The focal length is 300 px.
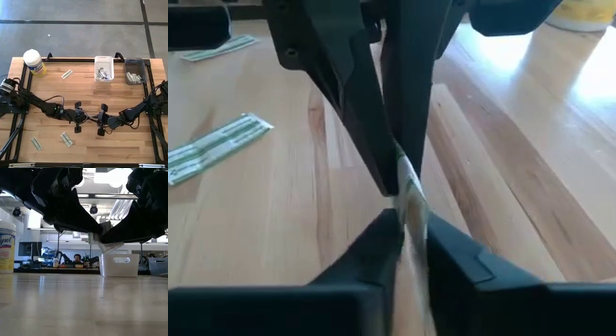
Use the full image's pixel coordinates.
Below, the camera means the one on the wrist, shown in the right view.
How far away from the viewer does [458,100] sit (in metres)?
0.310

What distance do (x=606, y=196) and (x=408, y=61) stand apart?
20.6cm

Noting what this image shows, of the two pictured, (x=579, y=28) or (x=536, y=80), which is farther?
(x=579, y=28)

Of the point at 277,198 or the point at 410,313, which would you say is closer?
the point at 410,313

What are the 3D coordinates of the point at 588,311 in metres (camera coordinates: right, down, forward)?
(0.023, 0.017, 0.035)

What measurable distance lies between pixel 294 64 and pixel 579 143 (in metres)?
0.251

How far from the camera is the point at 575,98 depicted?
0.323 metres

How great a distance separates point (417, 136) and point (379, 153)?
0.55 inches

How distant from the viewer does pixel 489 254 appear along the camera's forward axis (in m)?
0.072

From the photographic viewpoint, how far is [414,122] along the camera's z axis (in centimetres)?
9.9

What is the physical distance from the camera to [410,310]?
6.32 inches

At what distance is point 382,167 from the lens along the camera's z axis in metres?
0.096

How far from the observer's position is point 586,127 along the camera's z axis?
0.943 feet

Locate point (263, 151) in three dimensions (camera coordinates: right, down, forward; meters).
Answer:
(-0.105, -0.013, 0.242)

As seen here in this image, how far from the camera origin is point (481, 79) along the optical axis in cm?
34.4

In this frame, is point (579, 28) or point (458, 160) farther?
point (579, 28)

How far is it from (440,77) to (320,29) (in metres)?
0.267

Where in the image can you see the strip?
(416, 224)
